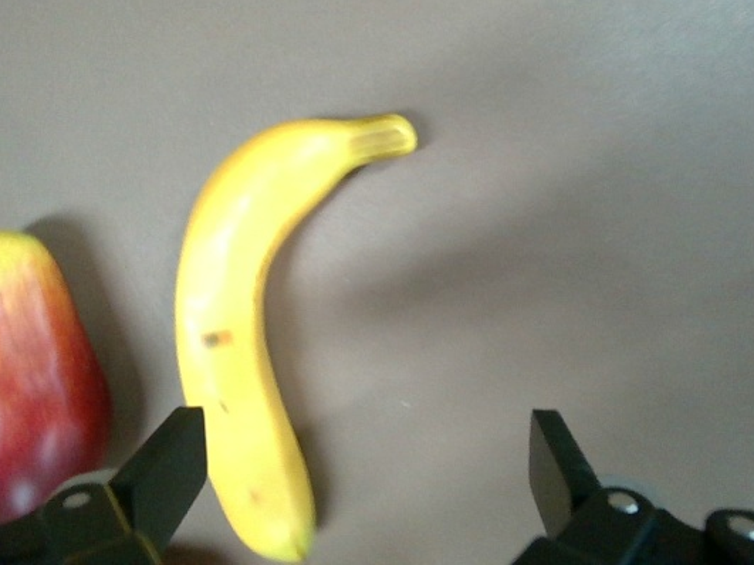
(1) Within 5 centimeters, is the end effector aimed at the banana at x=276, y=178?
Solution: No.
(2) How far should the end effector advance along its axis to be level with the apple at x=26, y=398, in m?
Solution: 0.038 meters.
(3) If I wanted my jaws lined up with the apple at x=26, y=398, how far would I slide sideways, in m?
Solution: Looks like 0.130 meters to the left.
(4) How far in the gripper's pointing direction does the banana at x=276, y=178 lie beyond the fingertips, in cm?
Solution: Around 5.0 centimeters forward.
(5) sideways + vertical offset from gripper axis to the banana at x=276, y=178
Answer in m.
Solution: You'd move 0.037 meters to the left and 0.078 meters up.
